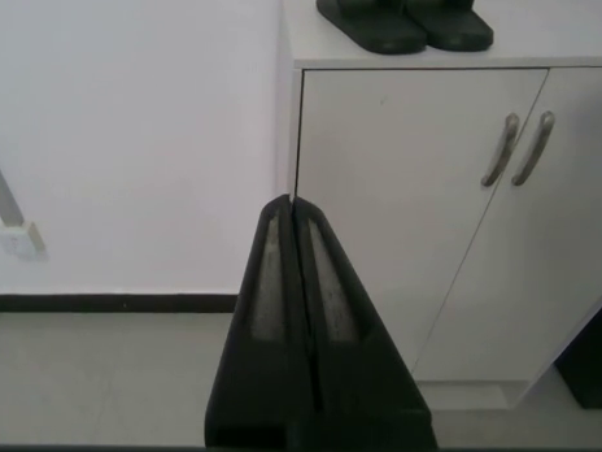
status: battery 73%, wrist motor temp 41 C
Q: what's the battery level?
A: 73%
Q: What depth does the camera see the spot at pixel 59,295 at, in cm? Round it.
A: 101 cm
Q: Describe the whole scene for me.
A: A dark gripper with its fingers together points forward in the lower middle of the view. Behind it is a white two-door cabinet with curved metal handles, and two dark green, foot-like shapes sit on top. To the left is a plain white wall with a dark baseboard above a pale floor.
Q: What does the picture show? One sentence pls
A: A closed dark gripper in front of a white cabinet and a plain white wall in an indoor space.
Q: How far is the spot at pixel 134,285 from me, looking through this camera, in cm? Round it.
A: 103 cm
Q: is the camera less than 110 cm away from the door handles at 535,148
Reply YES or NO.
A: YES
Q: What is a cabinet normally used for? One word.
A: Storage
